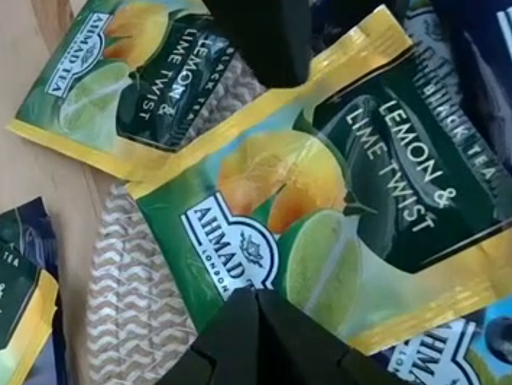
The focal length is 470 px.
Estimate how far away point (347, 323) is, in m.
0.092
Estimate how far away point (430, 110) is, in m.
0.090
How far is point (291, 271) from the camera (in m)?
0.098
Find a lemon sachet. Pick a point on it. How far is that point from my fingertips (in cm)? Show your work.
Where the fingertips would meet: at (261, 307), depth ≈ 10.9 cm
Lemon sachet: at (342, 201), depth ≈ 9.5 cm
Forward = object depth - fingertip depth = 9.5 - 10.9 = -1.4 cm
Right of the fingertips ≈ 1.5 cm
Down from the fingertips ≈ -2.4 cm
Straight-line distance = sqrt(forward^2 + right^2 + down^2) = sqrt((-1.4)^2 + 1.5^2 + (-2.4)^2) = 3.2 cm
